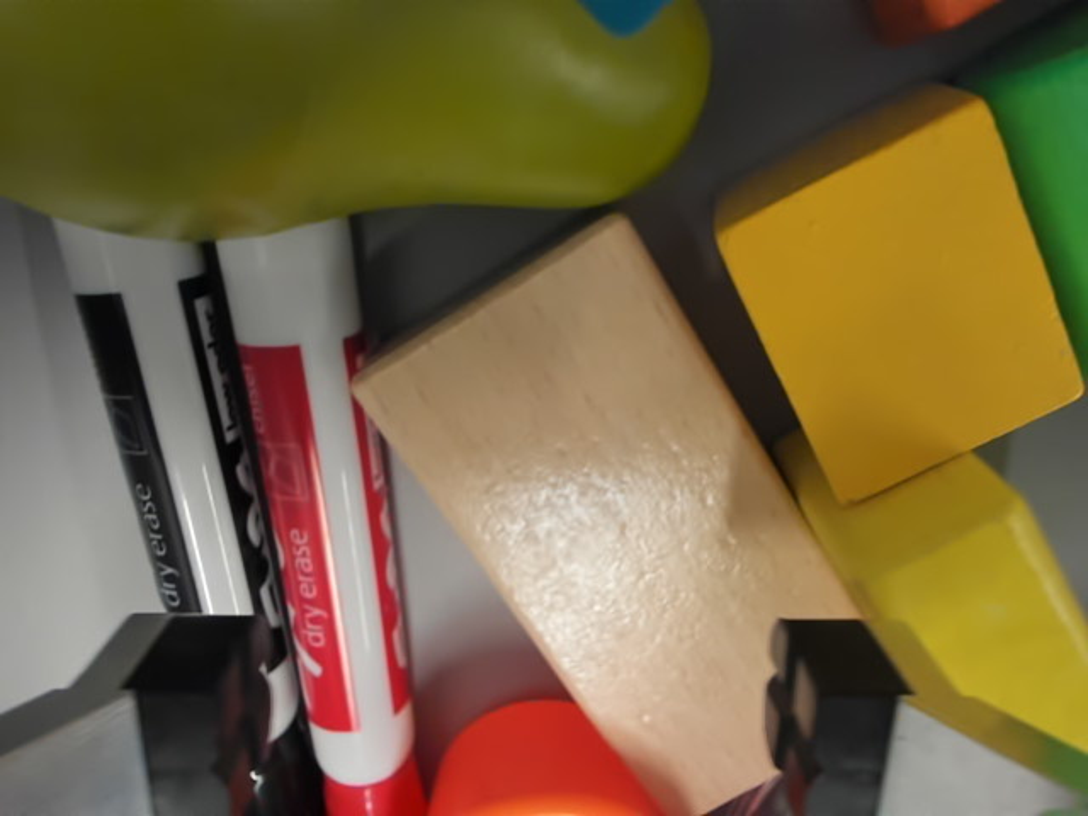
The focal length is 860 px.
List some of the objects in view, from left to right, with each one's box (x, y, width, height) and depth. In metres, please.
green plastic pear: [0, 0, 709, 240]; 0.079 m
red dry erase marker: [218, 221, 207, 595]; 0.122 m
wooden block: [355, 216, 500, 598]; 0.123 m
red-orange plastic object: [428, 700, 233, 116]; 0.138 m
wooden block: [717, 87, 366, 415]; 0.102 m
yellow block: [777, 434, 311, 316]; 0.101 m
wooden block: [962, 3, 126, 368]; 0.099 m

